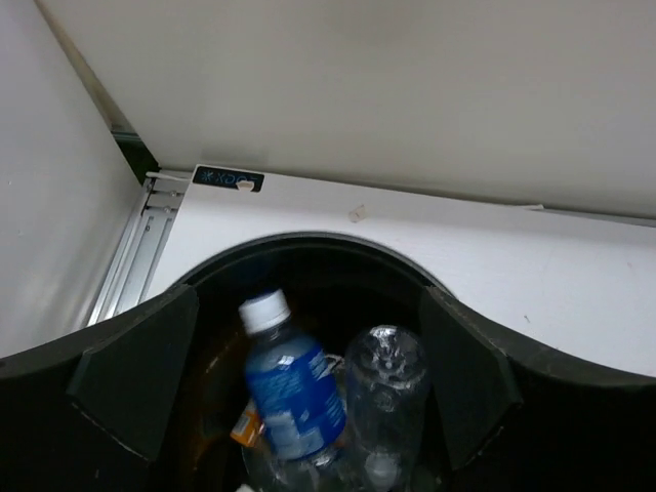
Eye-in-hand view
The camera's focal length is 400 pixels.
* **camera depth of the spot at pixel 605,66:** 37.9 centimeters
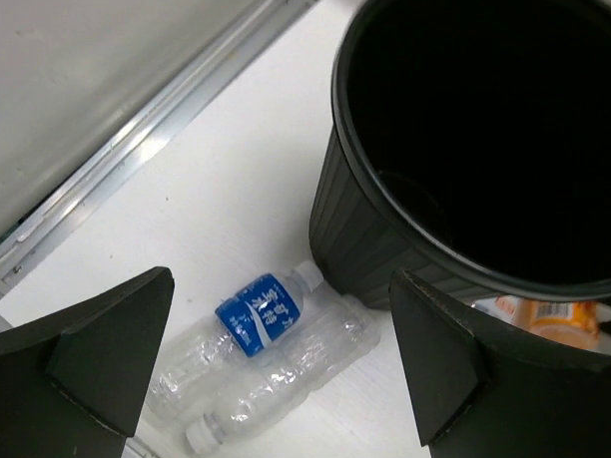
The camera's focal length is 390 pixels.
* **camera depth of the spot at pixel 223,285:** 44.2 centimeters
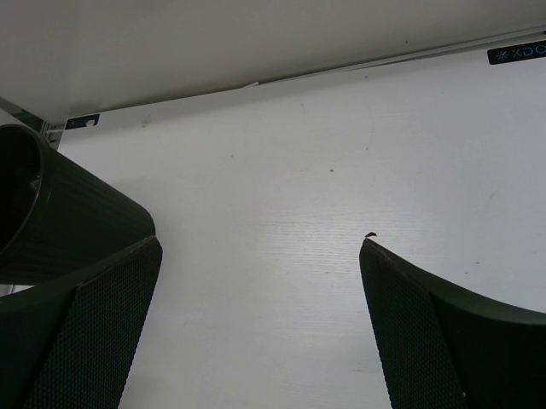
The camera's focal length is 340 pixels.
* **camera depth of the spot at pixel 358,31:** 59.9 centimeters
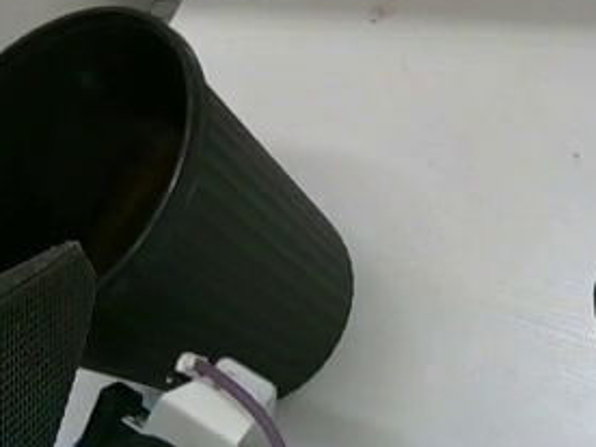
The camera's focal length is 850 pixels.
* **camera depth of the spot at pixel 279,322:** 62.4 centimeters
